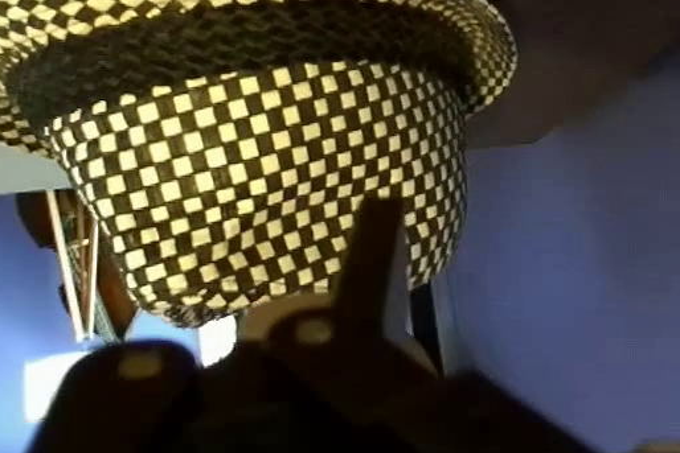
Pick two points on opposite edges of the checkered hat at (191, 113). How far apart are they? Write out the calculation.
Actual span: about 23.8 cm
Edge pixels: (16, 147), (515, 51)
Span in the image = sqrt((515 - 16)^2 + (147 - 51)^2) = 508 px
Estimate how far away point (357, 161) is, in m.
0.362
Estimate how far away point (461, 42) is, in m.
0.430
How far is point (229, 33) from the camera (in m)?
0.332
